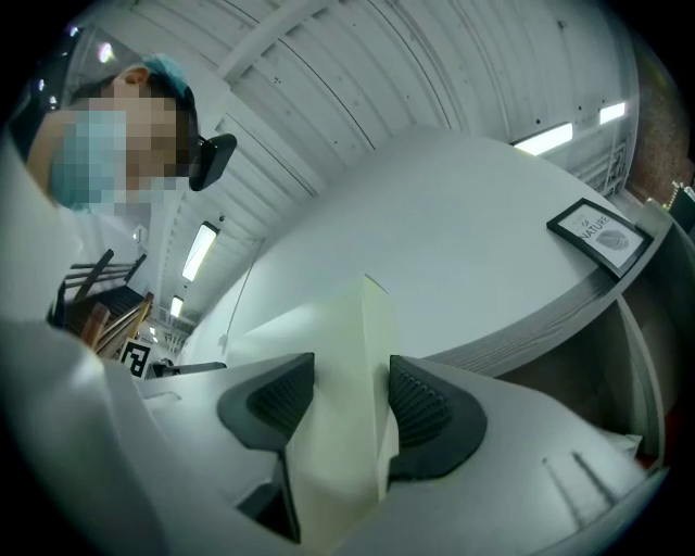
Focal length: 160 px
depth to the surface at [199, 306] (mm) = 2912
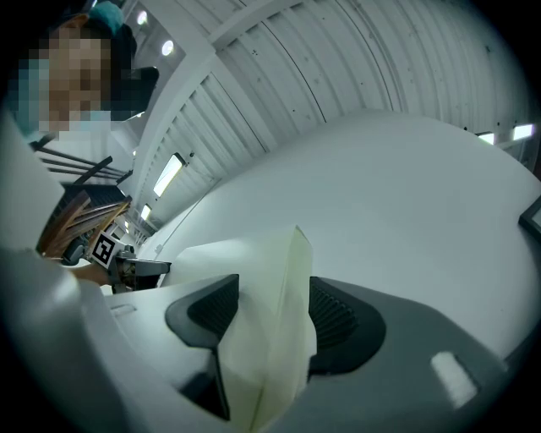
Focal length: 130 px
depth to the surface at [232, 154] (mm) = 1526
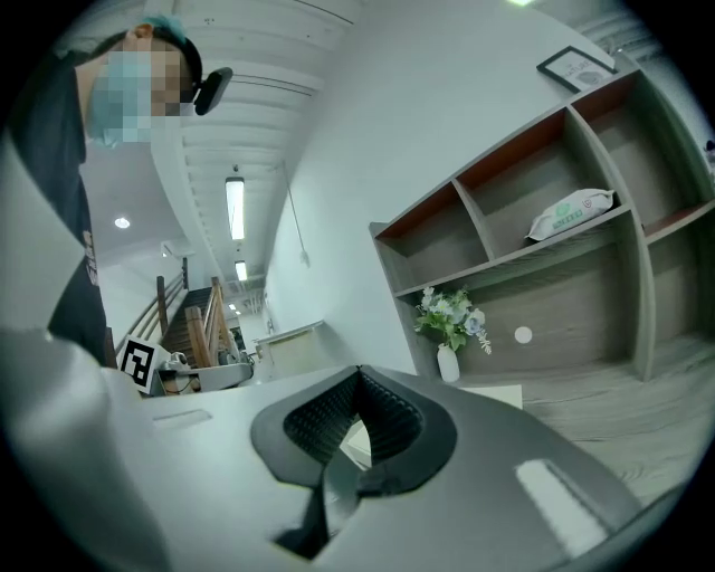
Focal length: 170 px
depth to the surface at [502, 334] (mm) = 398
